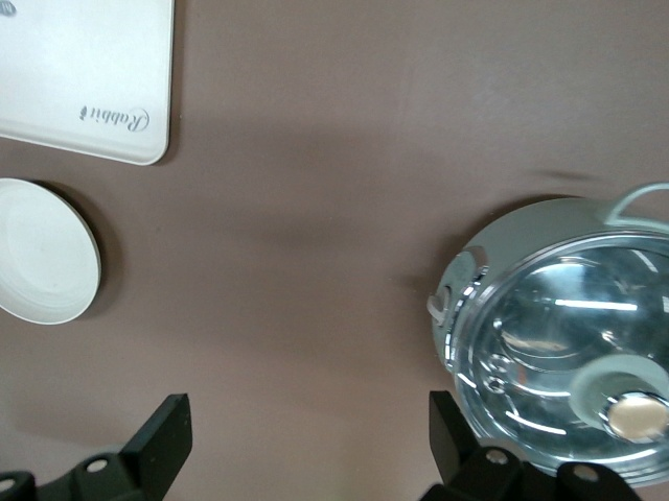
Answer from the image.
### Are the camera and point x=649, y=149 separated by more than 800 millimeters?
no

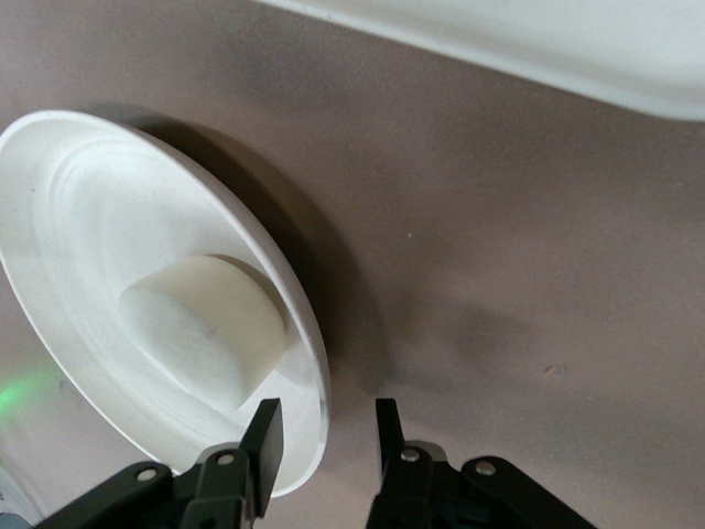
### Are the camera and point x=344, y=146 separated by more than 310 millimeters?
no

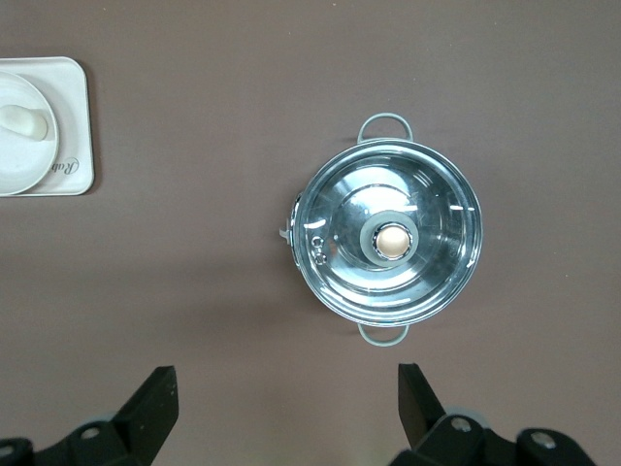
### Are the camera and point x=47, y=124 separated by more than 300 millimeters?
yes

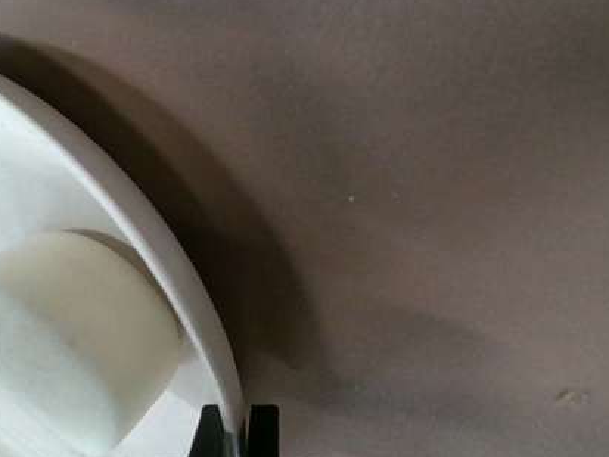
### Are the camera and point x=288, y=261 separated by more than 87 millimeters?
yes

